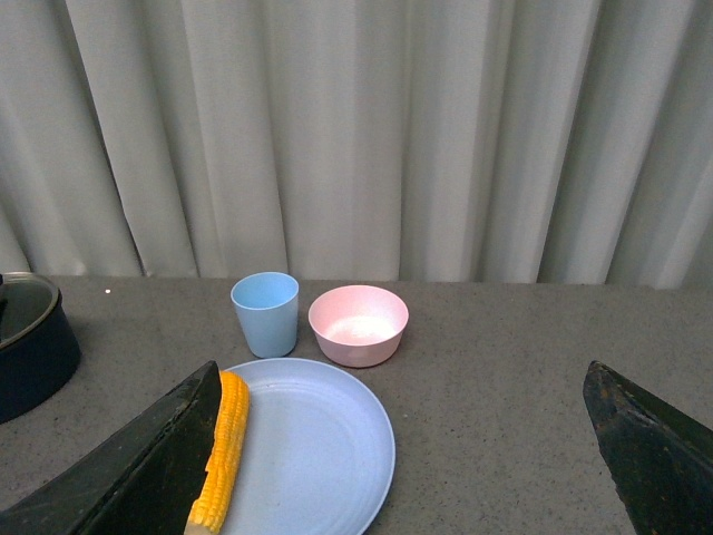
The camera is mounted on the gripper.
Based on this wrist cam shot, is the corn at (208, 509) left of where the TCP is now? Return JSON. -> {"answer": true}
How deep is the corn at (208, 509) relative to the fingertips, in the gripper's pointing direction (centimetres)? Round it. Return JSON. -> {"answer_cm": 12}
